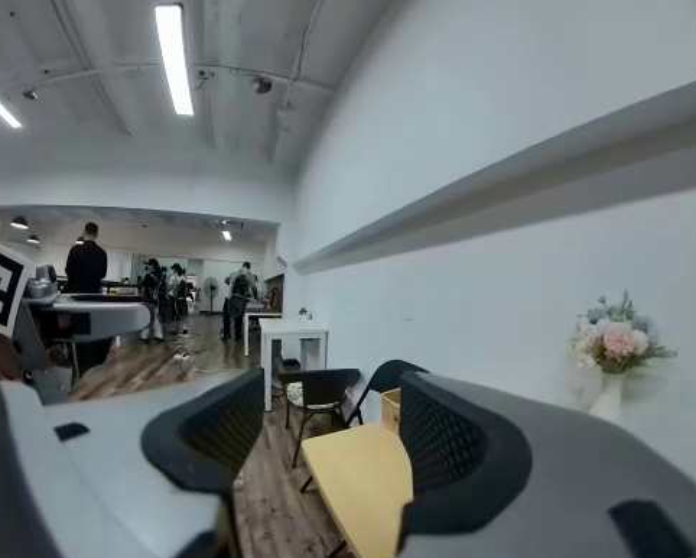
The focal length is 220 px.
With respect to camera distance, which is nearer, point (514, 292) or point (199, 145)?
point (514, 292)

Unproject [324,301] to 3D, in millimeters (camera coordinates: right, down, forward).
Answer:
(-240, 228, 2188)

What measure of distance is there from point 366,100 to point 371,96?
85 mm

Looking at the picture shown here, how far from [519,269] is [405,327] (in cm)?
61.4

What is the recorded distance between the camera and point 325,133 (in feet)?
6.66

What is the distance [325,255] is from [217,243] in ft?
10.16

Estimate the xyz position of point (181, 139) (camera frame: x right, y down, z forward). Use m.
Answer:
(-2.563, -2.149, 2.452)

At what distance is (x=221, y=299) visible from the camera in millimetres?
4031

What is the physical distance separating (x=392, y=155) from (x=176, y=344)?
4.28 m

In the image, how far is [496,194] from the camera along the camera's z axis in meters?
0.67

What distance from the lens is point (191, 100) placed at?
145.4 centimetres

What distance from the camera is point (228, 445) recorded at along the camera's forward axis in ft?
0.20

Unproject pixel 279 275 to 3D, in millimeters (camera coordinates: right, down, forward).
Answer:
(-1266, -63, 3895)

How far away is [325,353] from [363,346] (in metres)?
0.71

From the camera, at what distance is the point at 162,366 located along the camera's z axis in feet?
7.31

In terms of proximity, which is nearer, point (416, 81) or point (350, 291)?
point (416, 81)

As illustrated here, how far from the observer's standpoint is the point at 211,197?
2.76 metres

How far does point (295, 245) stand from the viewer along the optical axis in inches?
117.66

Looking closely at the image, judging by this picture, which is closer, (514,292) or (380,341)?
(514,292)

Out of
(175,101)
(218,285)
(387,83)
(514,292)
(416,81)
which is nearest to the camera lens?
(514,292)

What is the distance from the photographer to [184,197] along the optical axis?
2.57m

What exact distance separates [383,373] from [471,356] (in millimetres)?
472

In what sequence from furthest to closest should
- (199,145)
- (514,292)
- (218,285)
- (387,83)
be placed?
(218,285), (199,145), (387,83), (514,292)
